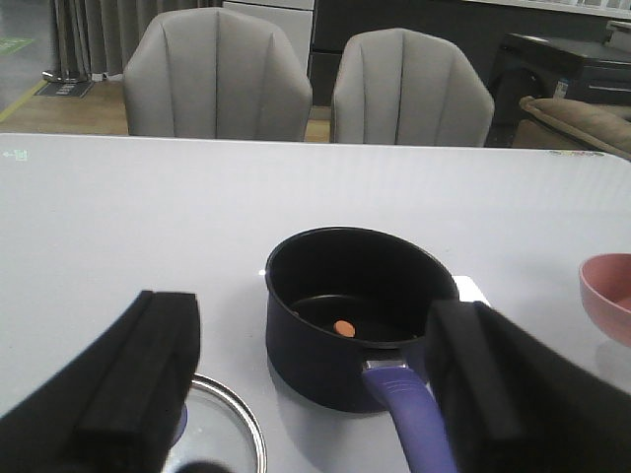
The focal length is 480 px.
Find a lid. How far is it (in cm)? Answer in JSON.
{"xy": [222, 434], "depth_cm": 37.6}
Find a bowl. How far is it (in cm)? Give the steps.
Position in the image: (605, 273)
Opposite edges: (605, 254), (605, 333)
Size in the image = 333 - 254 = 79 px
True size: about 8.0 cm
Depth = focal length * true size / size in the image = 480 * 8.0 / 79 = 48.6 cm
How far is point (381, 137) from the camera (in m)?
1.330
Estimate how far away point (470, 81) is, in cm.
129.3
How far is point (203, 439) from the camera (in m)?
0.370
